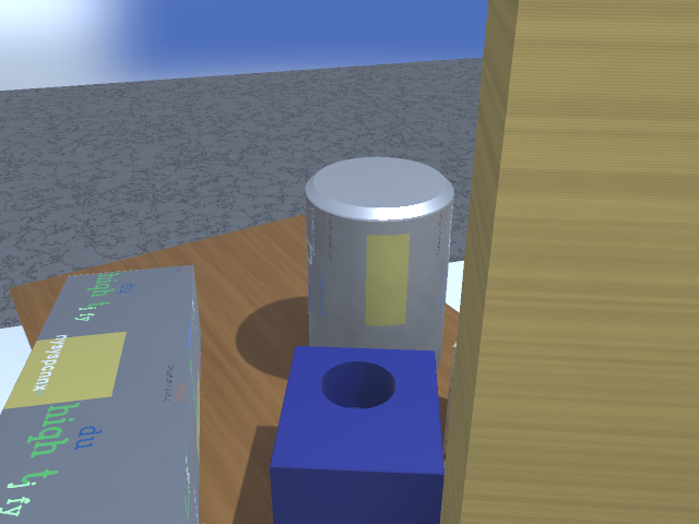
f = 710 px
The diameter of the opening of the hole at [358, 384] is 3.2 centimeters.
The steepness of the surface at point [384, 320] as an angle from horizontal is 90°.
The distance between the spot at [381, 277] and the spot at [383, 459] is 9.9 centimeters.
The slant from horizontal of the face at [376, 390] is 90°.
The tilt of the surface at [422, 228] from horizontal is 90°.
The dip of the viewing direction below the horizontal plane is 29°.
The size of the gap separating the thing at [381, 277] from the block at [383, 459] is 2.6 centimeters.
